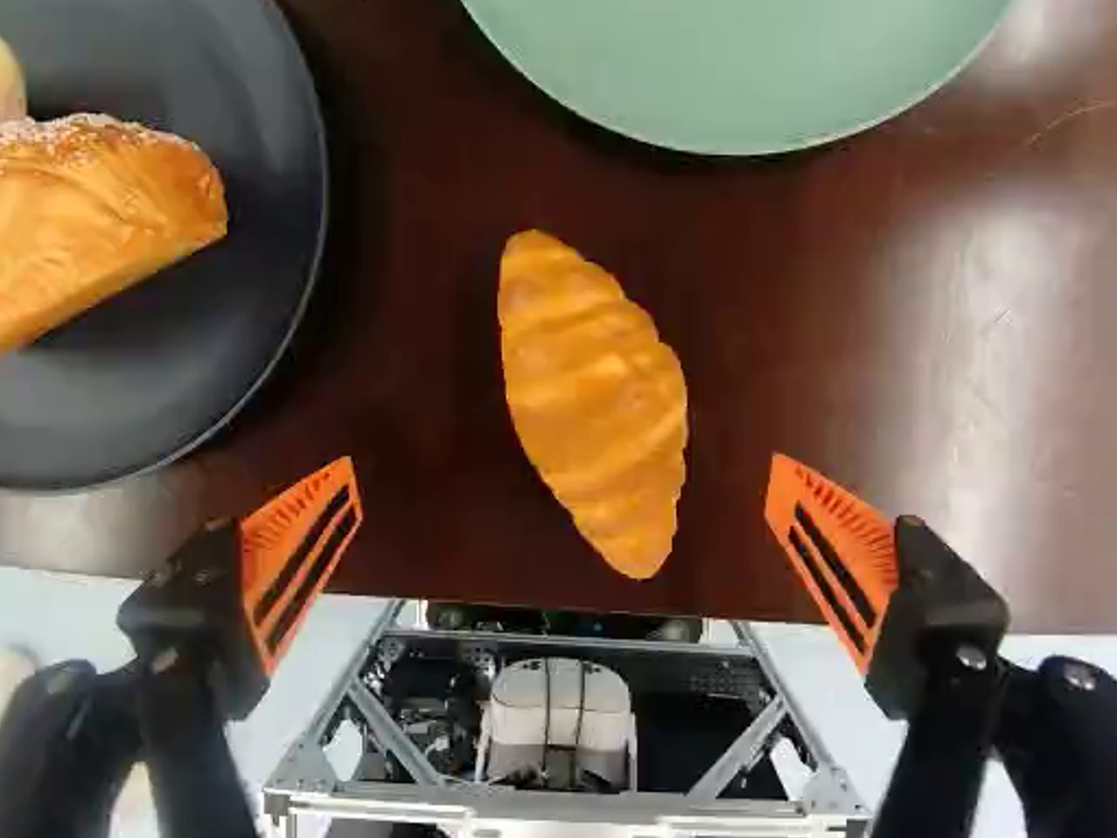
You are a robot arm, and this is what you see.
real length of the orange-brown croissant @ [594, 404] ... 12 centimeters.
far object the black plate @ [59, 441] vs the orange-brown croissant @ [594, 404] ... The black plate.
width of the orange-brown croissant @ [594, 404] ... 7 centimeters.
